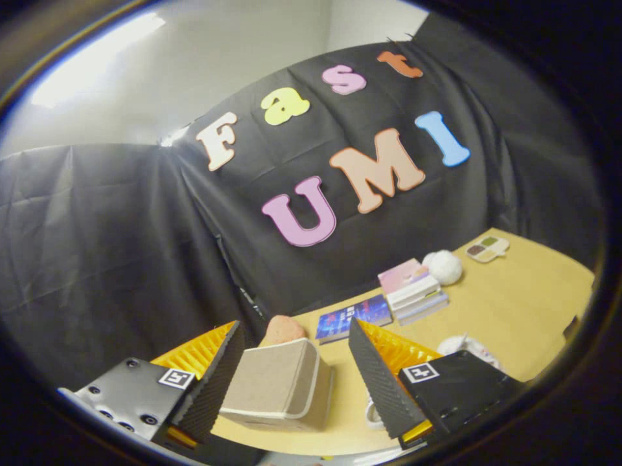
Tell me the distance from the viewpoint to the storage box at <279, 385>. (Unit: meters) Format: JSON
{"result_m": 0.311}
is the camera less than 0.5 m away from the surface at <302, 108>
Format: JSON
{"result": false}
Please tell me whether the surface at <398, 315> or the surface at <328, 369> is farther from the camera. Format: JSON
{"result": "surface at <398, 315>"}
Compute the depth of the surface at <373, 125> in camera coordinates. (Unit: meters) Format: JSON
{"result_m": 0.832}
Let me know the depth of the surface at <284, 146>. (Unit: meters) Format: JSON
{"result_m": 0.935}
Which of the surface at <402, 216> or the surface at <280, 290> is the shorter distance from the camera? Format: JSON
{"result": "surface at <402, 216>"}
